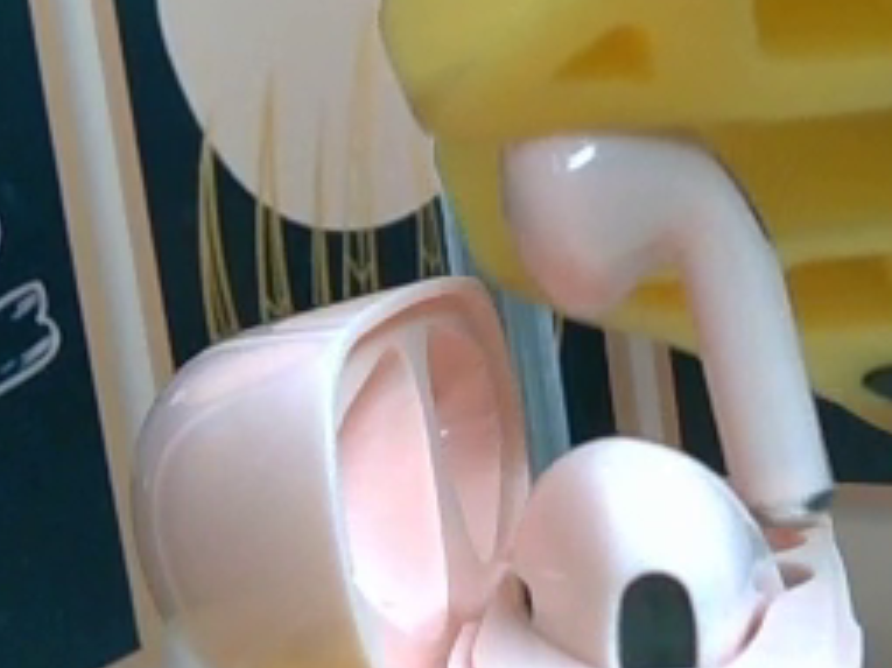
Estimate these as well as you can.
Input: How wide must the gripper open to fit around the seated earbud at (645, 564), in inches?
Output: Roughly 0.5 in
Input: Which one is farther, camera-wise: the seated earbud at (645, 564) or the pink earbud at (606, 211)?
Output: The pink earbud
